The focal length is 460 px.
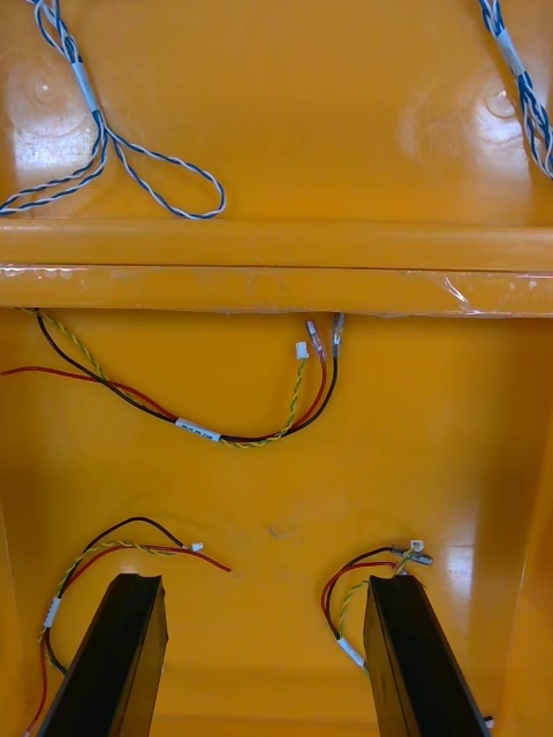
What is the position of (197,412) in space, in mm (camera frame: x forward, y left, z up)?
(240, 36, -24)

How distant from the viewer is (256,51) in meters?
0.198

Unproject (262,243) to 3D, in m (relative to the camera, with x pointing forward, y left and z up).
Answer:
(0.157, 0.002, 0.043)

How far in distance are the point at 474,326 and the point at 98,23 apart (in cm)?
22.1

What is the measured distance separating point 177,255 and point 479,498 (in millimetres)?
206

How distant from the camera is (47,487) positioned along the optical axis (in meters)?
0.251

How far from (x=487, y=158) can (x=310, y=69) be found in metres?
0.090

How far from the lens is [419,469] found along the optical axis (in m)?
0.245

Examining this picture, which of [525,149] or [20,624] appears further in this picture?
[20,624]

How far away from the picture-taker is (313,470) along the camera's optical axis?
9.69 inches

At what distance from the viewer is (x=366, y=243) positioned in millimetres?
157

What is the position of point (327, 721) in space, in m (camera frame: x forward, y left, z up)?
(0.287, -0.039, -0.226)

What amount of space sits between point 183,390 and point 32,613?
0.565 feet

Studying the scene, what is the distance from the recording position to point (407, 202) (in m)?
0.212

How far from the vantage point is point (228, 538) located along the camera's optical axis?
0.844 feet

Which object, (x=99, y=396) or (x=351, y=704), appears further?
(x=351, y=704)

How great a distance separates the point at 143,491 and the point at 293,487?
0.271 feet

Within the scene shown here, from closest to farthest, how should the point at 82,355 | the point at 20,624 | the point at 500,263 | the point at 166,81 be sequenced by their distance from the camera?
the point at 500,263
the point at 166,81
the point at 82,355
the point at 20,624

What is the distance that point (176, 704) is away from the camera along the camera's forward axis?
0.287 meters

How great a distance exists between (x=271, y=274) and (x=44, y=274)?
0.081 m

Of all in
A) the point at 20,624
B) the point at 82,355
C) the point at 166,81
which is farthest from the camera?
the point at 20,624

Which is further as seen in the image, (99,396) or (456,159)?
(99,396)

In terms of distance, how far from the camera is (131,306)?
0.163 meters
